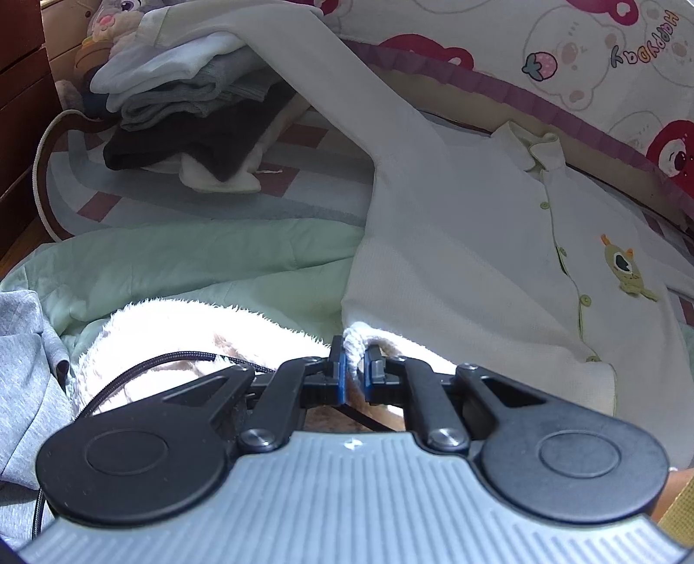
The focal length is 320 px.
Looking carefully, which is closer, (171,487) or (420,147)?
(171,487)

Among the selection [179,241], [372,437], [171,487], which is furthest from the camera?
[179,241]

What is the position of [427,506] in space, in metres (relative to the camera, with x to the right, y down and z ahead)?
(0.013, 0.040, 0.044)

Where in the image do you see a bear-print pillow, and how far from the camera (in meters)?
[564,57], 0.423 meters

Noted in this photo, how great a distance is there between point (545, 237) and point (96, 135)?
32.77 inches

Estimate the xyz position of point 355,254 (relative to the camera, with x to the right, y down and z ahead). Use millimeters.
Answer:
(7, -16, 320)

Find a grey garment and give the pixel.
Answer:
(26,369)

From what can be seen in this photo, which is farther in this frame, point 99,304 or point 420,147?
point 420,147

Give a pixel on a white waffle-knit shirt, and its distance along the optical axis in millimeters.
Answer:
(456, 260), 310 millimeters

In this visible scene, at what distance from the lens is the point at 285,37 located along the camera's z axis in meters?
0.33

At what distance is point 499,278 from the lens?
30.4 cm

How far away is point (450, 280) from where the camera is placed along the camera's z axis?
11.67 inches

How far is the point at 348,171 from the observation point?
453 millimetres

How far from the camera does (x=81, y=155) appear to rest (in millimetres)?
422

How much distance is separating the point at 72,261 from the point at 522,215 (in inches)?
23.84

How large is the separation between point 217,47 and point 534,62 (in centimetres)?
56.5

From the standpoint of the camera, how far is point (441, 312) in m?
0.27

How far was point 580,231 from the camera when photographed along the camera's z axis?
42.2cm

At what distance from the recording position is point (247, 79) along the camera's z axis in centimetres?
33.4

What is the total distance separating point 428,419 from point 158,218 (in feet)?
1.36
